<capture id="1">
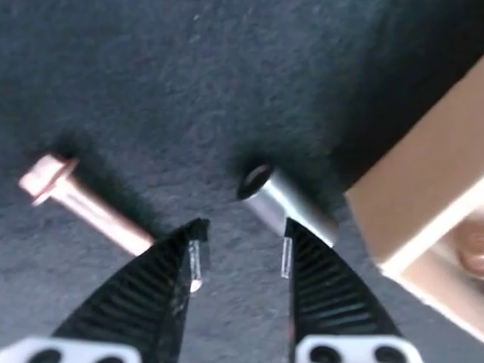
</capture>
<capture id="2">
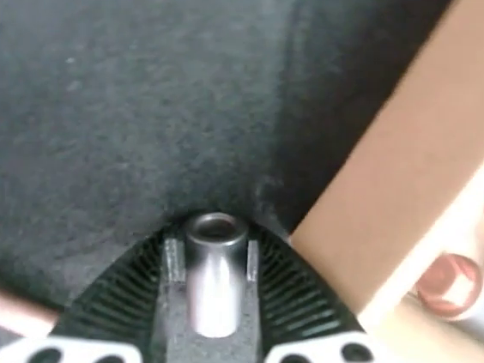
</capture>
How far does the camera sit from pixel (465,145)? 9.9 centimetres
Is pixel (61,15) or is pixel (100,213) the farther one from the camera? pixel (100,213)
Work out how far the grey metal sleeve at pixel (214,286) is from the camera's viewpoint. 12.1 centimetres
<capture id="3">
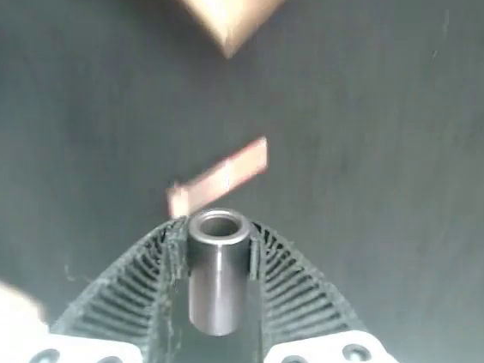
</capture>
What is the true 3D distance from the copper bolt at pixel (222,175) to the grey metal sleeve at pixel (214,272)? 16.6 centimetres
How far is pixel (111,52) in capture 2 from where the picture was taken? 11.3 centimetres
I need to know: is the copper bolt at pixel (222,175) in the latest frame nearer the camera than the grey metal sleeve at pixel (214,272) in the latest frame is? nope
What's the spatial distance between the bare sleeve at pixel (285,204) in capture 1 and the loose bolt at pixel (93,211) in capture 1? 7.8 centimetres
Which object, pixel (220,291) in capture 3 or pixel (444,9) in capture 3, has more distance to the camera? pixel (444,9) in capture 3
